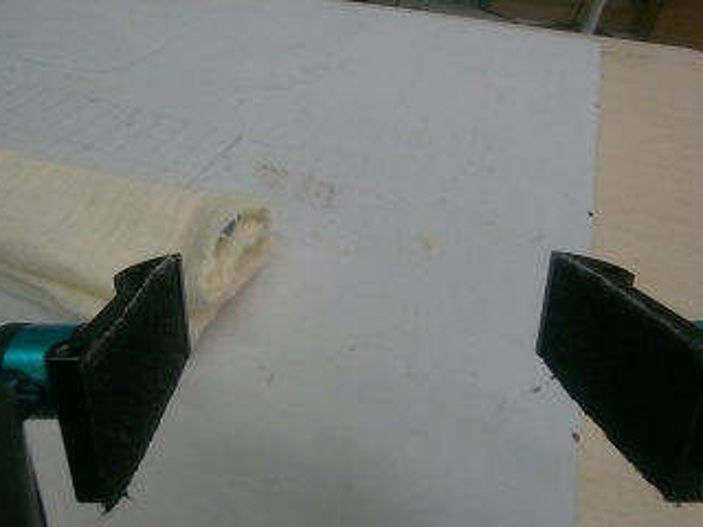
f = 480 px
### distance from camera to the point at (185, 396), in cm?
16.3 centimetres.

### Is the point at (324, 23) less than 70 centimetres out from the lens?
Yes.

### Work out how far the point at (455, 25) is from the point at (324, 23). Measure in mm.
Around 118 millimetres.

